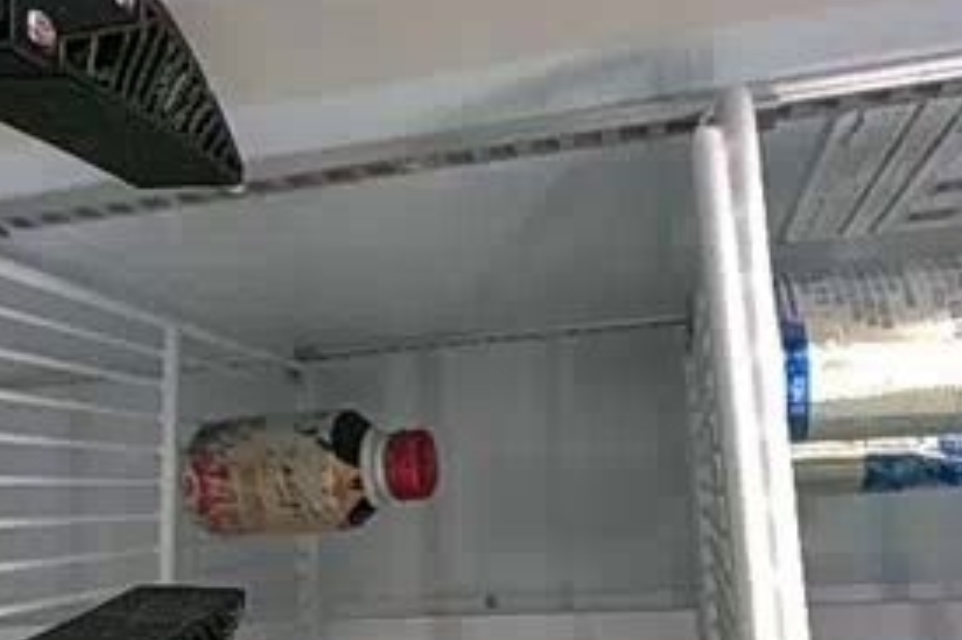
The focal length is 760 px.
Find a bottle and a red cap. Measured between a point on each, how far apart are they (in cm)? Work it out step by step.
Bottle: pixel (288, 473), depth ≈ 38.3 cm
Red cap: pixel (414, 445), depth ≈ 39.2 cm
Gap across the image ≈ 6.4 cm
Depth gap = 39.2 - 38.3 = 0.9 cm
Total distance = sqrt(gap across the image^2 + depth gap^2) = sqrt(6.4^2 + 0.9^2) = 6.5 cm
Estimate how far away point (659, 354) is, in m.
0.529
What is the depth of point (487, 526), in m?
0.542
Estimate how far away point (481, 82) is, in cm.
21.0
